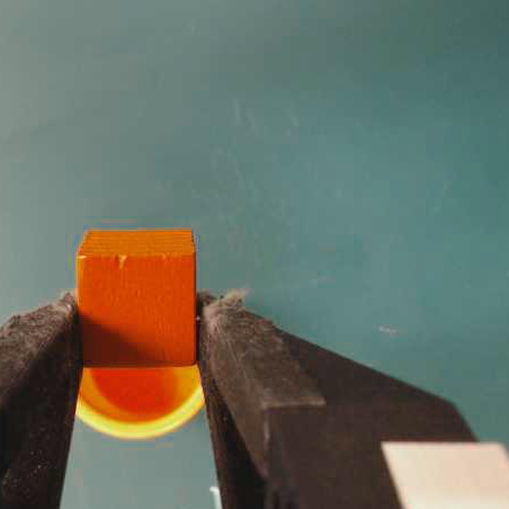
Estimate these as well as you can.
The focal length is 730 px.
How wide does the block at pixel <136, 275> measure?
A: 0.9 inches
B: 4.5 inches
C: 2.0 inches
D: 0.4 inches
A
